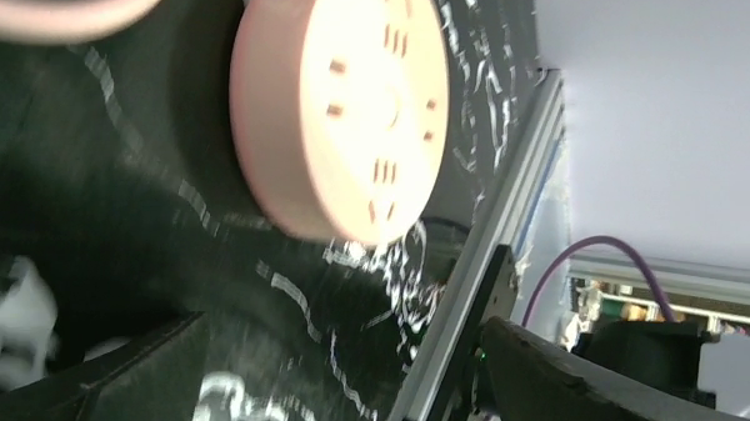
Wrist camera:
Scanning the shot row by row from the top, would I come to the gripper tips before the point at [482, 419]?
Yes.
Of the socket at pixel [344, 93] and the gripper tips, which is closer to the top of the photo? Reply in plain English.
The socket at pixel [344, 93] is nearer the top of the photo than the gripper tips.
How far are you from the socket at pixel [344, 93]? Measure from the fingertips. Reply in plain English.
The straight-line distance between the gripper tips and the socket at pixel [344, 93] is 0.072 metres.
